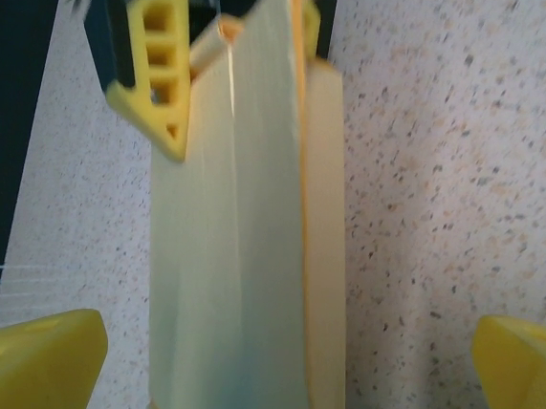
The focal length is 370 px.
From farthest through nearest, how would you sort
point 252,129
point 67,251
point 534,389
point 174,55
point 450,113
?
point 67,251 > point 450,113 > point 174,55 > point 252,129 > point 534,389

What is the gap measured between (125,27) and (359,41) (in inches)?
4.57

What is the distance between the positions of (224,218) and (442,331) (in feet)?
0.322

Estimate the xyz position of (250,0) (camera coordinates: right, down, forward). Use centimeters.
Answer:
(-1.0, -8.6, 15.4)

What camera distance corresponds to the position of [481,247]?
0.138m

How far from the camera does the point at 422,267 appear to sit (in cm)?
15.1

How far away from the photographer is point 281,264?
87 mm

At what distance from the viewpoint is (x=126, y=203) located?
30.6 cm

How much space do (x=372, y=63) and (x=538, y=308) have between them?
0.406 ft

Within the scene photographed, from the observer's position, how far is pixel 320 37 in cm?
15.0

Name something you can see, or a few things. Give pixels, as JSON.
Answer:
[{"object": "box", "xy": [245, 253]}]

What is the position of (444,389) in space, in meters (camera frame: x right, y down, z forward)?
(0.065, 0.070, 0.140)

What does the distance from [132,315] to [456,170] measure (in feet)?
0.794

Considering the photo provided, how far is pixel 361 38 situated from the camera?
0.599ft

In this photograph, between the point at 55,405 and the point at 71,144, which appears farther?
the point at 71,144

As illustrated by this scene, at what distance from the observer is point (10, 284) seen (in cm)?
45.3

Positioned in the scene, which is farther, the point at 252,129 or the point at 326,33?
the point at 326,33

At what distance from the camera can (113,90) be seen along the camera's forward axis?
123 millimetres
